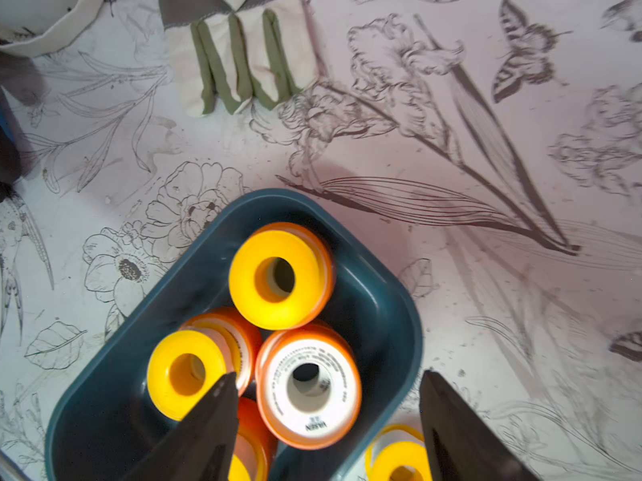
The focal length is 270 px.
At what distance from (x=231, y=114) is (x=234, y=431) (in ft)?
0.78

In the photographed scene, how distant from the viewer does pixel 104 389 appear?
190 millimetres

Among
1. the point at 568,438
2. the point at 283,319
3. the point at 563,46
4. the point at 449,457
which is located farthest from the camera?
the point at 563,46

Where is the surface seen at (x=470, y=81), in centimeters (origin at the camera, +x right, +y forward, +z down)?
(13.9, 24.4, -13.8)

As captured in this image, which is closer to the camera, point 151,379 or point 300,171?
point 151,379

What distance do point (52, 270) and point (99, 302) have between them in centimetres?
5.4

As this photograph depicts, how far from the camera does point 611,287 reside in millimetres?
225

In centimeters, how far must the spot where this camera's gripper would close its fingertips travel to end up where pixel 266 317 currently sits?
8.5

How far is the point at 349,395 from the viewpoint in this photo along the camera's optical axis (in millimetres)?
172

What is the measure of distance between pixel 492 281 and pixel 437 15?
9.31 inches

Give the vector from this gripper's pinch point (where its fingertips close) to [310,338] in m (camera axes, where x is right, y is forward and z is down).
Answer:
(-0.010, 0.081, 0.010)

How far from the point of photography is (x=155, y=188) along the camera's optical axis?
25.7 centimetres

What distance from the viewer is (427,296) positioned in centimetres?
23.4

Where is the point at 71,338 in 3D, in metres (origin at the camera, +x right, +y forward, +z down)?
(-0.224, 0.252, 0.083)

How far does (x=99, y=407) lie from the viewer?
19.0cm

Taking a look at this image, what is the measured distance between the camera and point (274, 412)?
174 mm

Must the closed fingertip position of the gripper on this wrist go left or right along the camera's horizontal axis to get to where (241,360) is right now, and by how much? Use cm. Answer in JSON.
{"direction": "left", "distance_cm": 5.9}

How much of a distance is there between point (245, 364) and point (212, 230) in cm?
9.0

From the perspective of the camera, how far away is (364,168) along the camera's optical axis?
0.807 ft

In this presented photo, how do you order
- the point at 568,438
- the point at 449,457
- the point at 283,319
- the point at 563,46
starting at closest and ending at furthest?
the point at 449,457
the point at 283,319
the point at 568,438
the point at 563,46

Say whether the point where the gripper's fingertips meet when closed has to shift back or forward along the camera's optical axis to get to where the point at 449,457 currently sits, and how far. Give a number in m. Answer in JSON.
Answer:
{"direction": "back", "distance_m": 0.020}

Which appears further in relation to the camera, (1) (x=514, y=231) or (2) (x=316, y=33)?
(2) (x=316, y=33)

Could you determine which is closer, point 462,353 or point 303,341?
point 303,341

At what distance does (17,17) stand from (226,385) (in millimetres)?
395

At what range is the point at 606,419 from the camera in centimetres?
21.8

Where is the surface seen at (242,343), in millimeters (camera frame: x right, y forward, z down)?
(-55, 196, 68)

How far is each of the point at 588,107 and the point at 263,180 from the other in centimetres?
30.2
